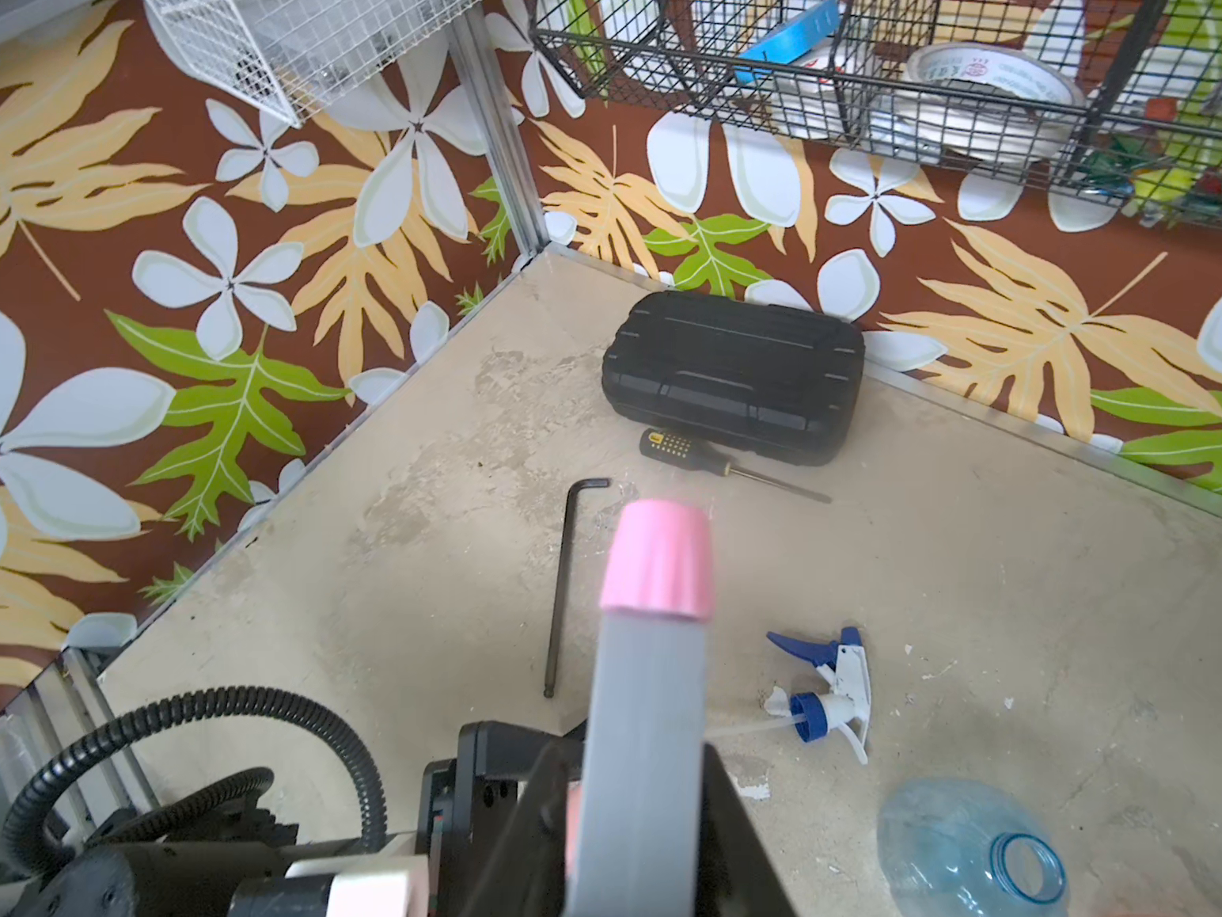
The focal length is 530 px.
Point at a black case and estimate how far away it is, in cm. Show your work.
Pixel: (734, 373)
Edges: (613, 337), (856, 401)
Span in the image = √((856 − 613)² + (401 − 337)²) = 251 px
Real span ≈ 24.6 cm
Depth = focal length × real span ÷ span in the image = 530 × 24.6 ÷ 251 = 51.9 cm
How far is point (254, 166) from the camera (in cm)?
52.0
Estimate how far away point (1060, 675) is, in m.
0.399
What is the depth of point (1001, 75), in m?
0.307
